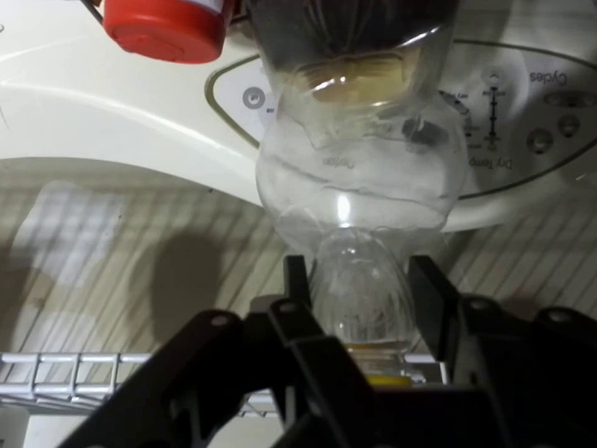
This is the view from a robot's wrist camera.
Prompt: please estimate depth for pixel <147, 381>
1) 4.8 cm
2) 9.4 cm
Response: 2

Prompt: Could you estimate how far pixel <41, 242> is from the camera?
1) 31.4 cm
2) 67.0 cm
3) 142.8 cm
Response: 2

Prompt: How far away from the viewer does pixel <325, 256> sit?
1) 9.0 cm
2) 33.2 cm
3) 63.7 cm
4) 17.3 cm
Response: 4

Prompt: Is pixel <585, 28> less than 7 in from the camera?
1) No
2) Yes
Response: 1

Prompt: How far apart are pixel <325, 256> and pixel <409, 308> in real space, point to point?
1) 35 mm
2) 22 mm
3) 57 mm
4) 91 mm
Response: 1

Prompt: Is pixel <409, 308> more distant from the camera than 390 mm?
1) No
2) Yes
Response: 1

